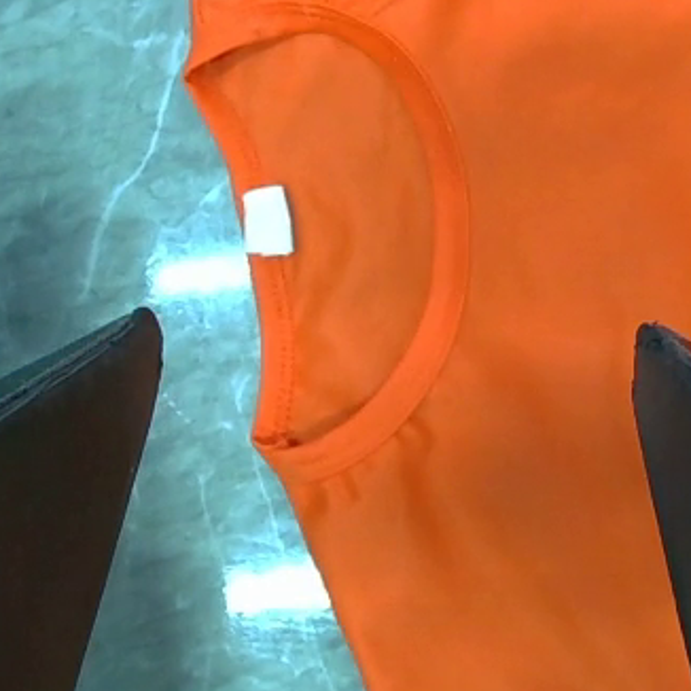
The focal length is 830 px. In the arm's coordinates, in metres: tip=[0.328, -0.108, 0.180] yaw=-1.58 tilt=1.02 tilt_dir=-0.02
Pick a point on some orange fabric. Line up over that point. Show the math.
Orange fabric: at (603, 28)
Spot straight below the gripper: (408, 349)
Error right in the picture ≈ 0.074 m
Error up in the picture ≈ 0.125 m
Picture right, in the arm's axes = (cos(yaw), sin(yaw)) = (cos(-1.58), sin(-1.58)) = (-0.009, -1.000)
Picture up, in the arm's axes = (-sin(yaw), cos(yaw)) = (1.000, -0.009)
Move = error right × picture right + error up × picture up = 0.074 × (-0.009, -1.000) + 0.125 × (1.000, -0.009) = (0.124, -0.075) m
New position = tip + move = (0.328, -0.108) + (0.124, -0.075) = (0.452, -0.183) m
Distance to move = √(0.124² + (-0.075)²) = 0.145 m
Lined up already (within 0.02 m)? 0.145 ≥ 0.02, so no
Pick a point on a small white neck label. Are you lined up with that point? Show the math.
Small white neck label: at (268, 225)
Spot straight below the gripper: (408, 349)
Error right in the picture ≈ -0.054 m
Error up in the picture ≈ 0.047 m
Picture right, in the arm's axes = (cos(yaw), sin(yaw)) = (cos(-1.58), sin(-1.58)) = (-0.009, -1.000)
Picture up, in the arm's axes = (-sin(yaw), cos(yaw)) = (1.000, -0.009)
Move = error right × picture right + error up × picture up = -0.054 × (-0.009, -1.000) + 0.047 × (1.000, -0.009) = (0.047, 0.054) m
New position = tip + move = (0.328, -0.108) + (0.047, 0.054) = (0.375, -0.054) m
Distance to move = √(0.047² + 0.054²) = 0.072 m
Lined up (within 0.02 m)? 0.072 ≥ 0.02, so no
